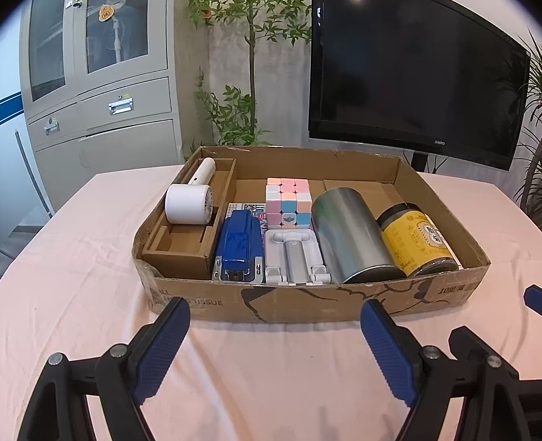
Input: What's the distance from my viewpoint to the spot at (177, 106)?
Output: 64.5 centimetres
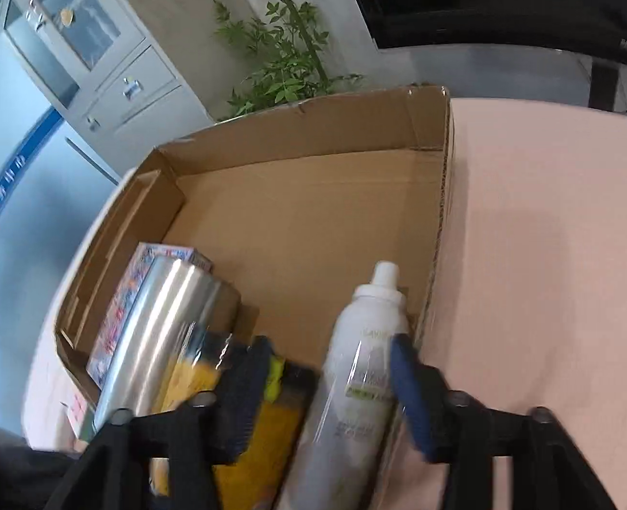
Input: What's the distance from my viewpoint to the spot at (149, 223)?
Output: 35.8 centimetres
